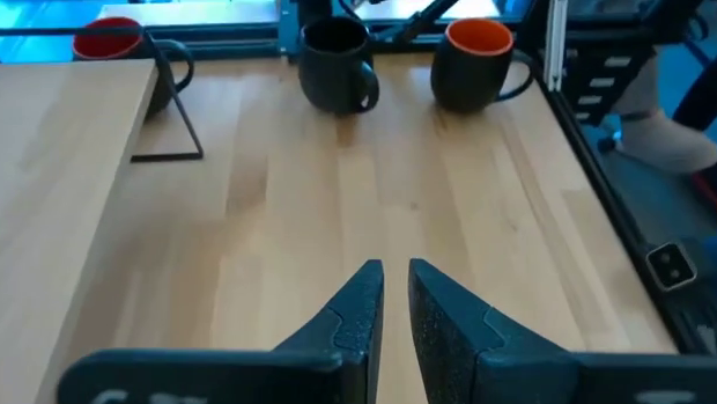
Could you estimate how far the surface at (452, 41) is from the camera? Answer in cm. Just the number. 48.1
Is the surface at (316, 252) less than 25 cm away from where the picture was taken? No
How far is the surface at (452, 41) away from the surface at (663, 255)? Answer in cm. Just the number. 34.5
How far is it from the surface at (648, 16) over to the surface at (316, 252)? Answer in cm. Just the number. 71.9
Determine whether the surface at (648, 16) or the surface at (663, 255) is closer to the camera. surface at (663, 255)
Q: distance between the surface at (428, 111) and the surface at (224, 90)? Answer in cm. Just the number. 31.5
